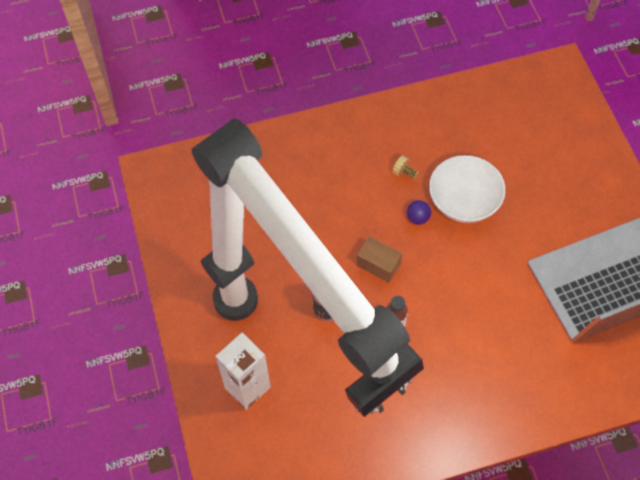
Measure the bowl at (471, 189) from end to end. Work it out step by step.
True span ≈ 16.7 cm
Endpoints: (430, 189), (504, 189)
Apparent span = 504 - 430 = 74 px
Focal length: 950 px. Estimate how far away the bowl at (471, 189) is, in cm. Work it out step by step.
Distance = focal length · true span / apparent span = 950 · 16.7 / 74 = 214.4 cm
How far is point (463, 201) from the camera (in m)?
2.205
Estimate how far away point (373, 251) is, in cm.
209.1
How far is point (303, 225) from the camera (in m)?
1.431
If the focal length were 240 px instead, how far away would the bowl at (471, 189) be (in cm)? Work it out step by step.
Distance = focal length · true span / apparent span = 240 · 16.7 / 74 = 54.2 cm
